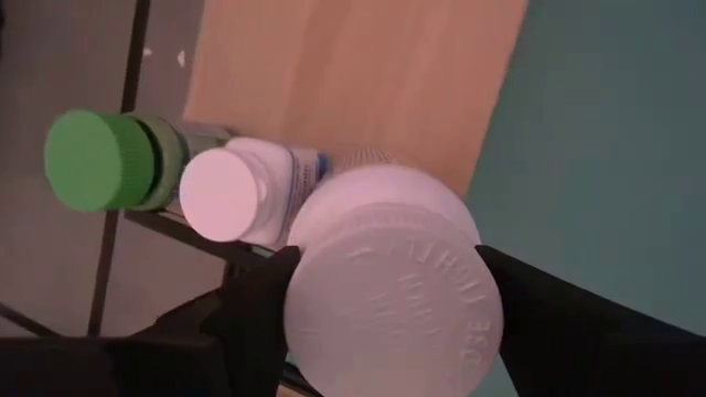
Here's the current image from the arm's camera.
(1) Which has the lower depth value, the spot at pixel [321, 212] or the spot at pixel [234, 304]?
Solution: spot at pixel [234, 304]
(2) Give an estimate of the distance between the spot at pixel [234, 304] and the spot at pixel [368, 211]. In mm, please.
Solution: 35
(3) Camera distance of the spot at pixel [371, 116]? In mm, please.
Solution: 214
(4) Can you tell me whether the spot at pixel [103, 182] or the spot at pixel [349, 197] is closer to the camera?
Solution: spot at pixel [349, 197]
